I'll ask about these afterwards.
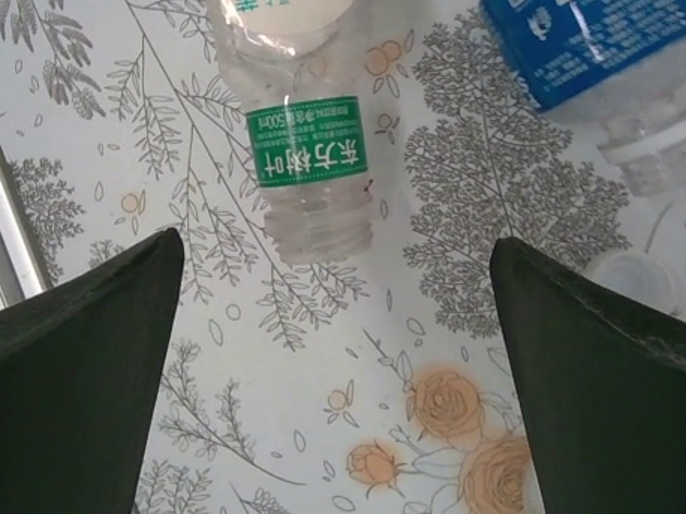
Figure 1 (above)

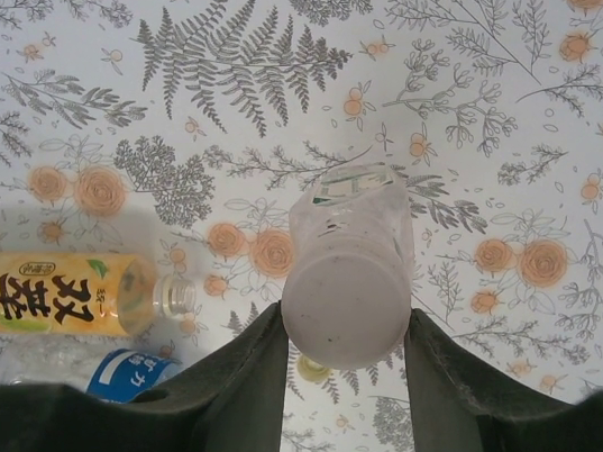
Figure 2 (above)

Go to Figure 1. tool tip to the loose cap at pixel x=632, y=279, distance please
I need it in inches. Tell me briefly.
About 5.7 inches straight-line.
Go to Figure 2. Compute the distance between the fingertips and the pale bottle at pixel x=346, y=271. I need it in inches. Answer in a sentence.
The pale bottle at pixel x=346, y=271 is 0.7 inches away.
